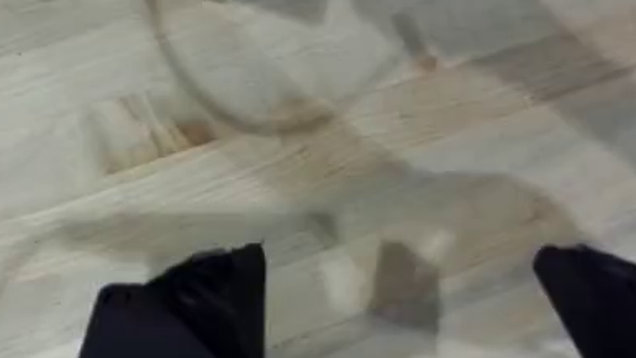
At what distance from the camera does the spot at (x=607, y=66) appear, in centimeters? approx. 46.4 cm
Depth estimate for the spot at (x=303, y=92), please. (in centimeters) approx. 40.8 cm
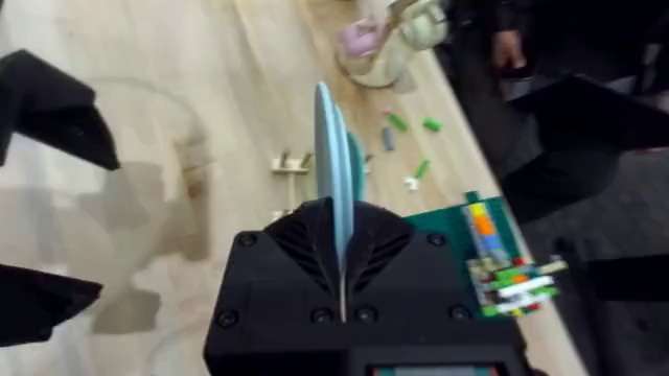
At what distance from the camera does the spot at (x=254, y=259) appear, in centimeters? approx. 13.7 cm
Depth estimate for the rack at (x=291, y=163), please. (in centimeters) approx. 49.4 cm
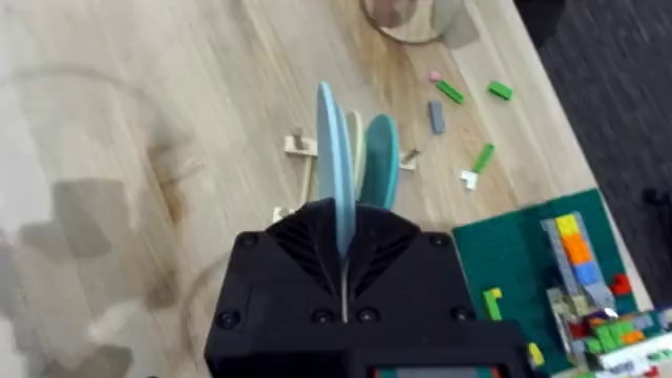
At what distance from the camera does the rack at (x=299, y=147) appear, in centimeters? approx. 36.7 cm
Depth estimate for the spot at (x=653, y=20), please. (in centimeters) approx. 142.7 cm
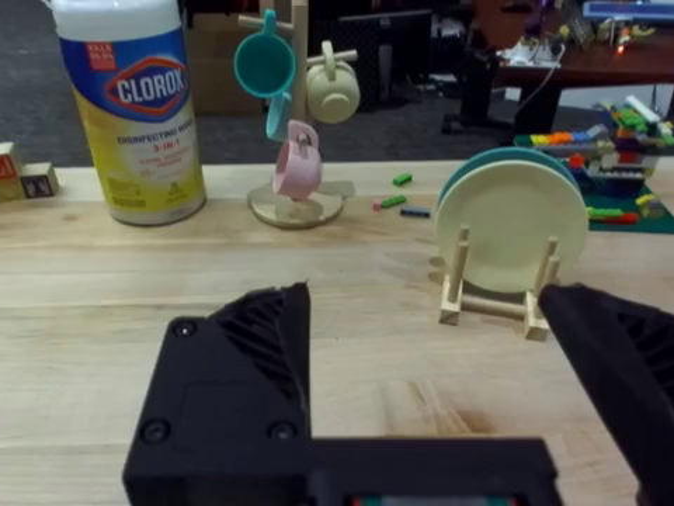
At what distance from the camera does the spot at (x=478, y=23) appear, in centimeters? approx. 195.6 cm
Depth estimate for the Clorox canister at (x=129, y=108), please. (in centimeters) approx. 46.3 cm
